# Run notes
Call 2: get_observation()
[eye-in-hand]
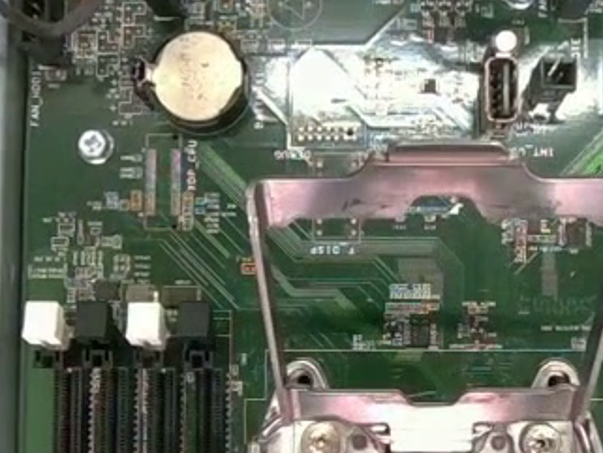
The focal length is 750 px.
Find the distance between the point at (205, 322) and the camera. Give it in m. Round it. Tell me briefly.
Maybe 0.15 metres.
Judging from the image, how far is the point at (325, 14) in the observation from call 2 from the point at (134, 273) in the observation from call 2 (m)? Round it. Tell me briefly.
About 0.07 metres apart.
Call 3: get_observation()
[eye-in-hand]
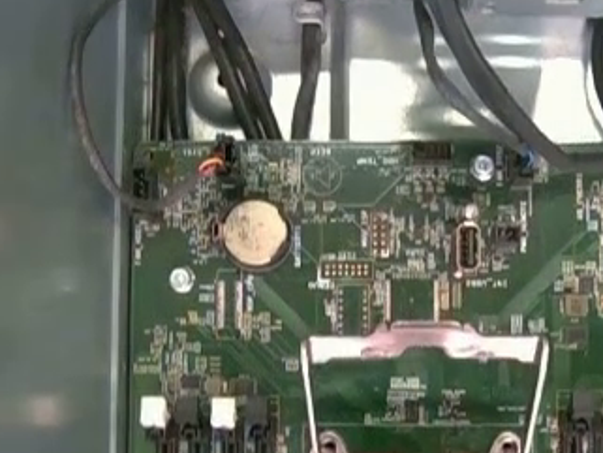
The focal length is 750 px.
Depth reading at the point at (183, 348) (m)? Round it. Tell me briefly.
Its depth is about 0.24 metres.
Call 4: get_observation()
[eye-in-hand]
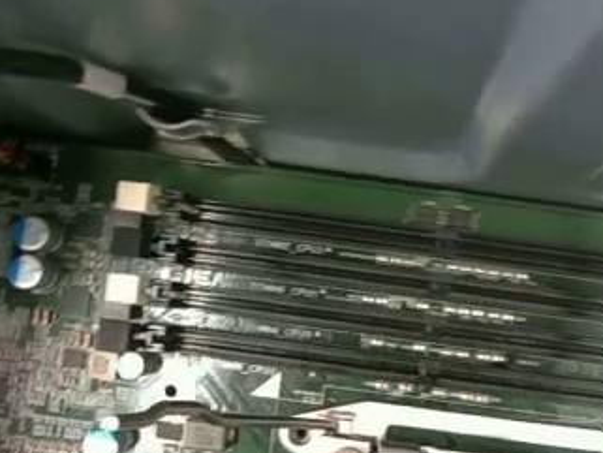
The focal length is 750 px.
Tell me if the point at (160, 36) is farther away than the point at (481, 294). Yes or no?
No
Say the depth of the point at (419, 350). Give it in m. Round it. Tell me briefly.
Looks like 0.17 metres.
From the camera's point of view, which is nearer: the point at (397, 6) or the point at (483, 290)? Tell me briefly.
The point at (397, 6) is closer to the camera.
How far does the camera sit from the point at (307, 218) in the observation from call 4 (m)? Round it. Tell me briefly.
Estimated at 0.18 metres.
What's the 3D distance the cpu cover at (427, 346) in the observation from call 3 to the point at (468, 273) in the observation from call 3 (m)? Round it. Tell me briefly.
I get 0.03 metres.
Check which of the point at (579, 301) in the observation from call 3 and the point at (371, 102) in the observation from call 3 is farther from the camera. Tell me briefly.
It's the point at (371, 102) in the observation from call 3.
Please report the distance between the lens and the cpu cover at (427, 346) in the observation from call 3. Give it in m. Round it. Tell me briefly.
It's roughly 0.23 metres from the lens.
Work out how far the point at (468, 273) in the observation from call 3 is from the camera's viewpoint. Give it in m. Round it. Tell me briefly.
Depth: 0.23 metres.
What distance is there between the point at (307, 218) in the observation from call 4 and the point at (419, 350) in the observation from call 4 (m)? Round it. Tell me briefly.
I'd say 0.04 metres.
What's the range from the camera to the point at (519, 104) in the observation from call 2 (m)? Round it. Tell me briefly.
I'd say 0.17 metres.
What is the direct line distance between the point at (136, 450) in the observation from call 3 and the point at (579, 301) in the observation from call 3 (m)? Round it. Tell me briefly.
About 0.15 metres apart.
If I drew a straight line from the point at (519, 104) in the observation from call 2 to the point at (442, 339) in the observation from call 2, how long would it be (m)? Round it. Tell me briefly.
About 0.05 metres.
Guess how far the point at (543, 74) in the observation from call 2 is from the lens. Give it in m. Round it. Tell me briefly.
Roughly 0.16 metres from the viewpoint.
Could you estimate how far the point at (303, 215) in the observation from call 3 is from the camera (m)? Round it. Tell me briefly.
Approximately 0.24 metres.
